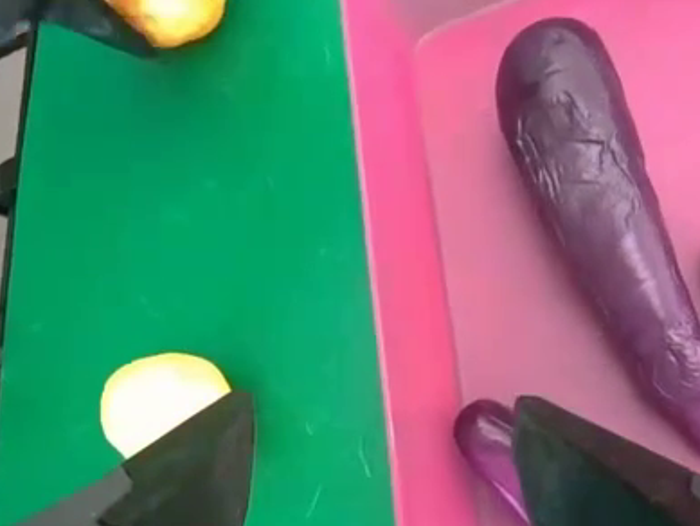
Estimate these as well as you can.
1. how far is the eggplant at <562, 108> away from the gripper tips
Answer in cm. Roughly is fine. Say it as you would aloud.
fourteen centimetres
